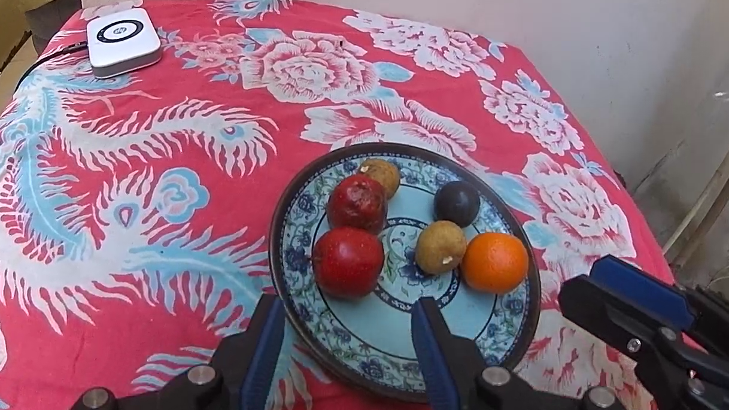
**With x increasing rightward in the image, would sorting the list [the mottled red fruit seen at (348, 257), the orange seen at (495, 265)] by descending x leave it unchanged?**
no

**Which direction, left or right, is a sideways-moving arm going if it passes over the orange seen at (495, 265) before the mottled red fruit seen at (348, 257)?**
left

